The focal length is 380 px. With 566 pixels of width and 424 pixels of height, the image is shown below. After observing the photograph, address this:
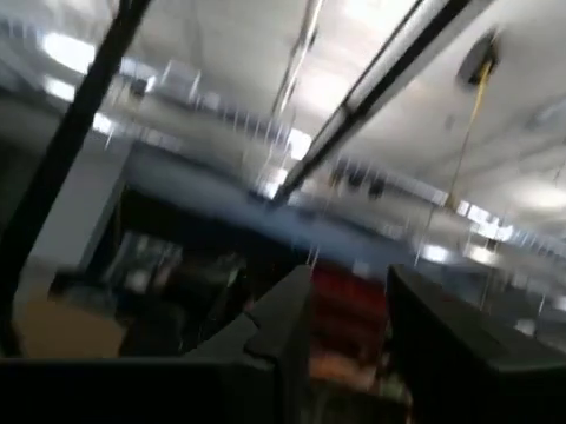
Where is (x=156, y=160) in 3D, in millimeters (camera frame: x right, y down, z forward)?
(-1634, -664, 5076)

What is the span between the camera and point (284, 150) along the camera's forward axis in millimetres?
4482

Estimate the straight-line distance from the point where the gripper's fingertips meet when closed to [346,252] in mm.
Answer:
4775

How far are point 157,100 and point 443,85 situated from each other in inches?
120.27

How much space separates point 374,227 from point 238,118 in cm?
227.6

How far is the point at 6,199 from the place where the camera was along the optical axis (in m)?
4.621

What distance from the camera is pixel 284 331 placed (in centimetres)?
6.7

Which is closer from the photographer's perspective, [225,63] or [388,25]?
[388,25]

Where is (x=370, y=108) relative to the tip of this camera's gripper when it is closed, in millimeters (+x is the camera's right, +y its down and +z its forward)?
(477, -599, 2006)

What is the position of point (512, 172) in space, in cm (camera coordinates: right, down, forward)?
(224.6, -38.7, 355.8)

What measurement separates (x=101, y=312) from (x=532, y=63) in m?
3.135

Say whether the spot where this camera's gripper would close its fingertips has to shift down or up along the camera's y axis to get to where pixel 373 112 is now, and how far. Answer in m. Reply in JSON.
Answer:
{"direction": "up", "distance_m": 0.593}

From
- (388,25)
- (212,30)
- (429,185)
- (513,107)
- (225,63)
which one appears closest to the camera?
(388,25)

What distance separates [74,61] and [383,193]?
3.648 metres

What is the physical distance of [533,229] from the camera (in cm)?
436.8

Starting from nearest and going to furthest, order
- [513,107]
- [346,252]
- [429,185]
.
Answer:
1. [513,107]
2. [429,185]
3. [346,252]

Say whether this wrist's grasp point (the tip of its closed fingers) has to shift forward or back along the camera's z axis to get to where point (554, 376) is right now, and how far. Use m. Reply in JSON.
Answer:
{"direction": "back", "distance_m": 0.067}

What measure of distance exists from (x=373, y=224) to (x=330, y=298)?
1.312m

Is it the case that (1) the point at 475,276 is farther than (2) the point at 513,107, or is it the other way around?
(1) the point at 475,276

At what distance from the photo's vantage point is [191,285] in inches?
20.08

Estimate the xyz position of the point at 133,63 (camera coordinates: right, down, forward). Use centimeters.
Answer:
(-149.2, -149.8, 394.0)

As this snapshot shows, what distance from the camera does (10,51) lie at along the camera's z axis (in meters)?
4.074

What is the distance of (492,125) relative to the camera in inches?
119.44

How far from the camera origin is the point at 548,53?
219.4cm

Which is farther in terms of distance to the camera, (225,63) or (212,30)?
(225,63)

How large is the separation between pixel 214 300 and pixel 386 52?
1561 millimetres

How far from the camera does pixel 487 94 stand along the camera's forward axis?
9.016 ft
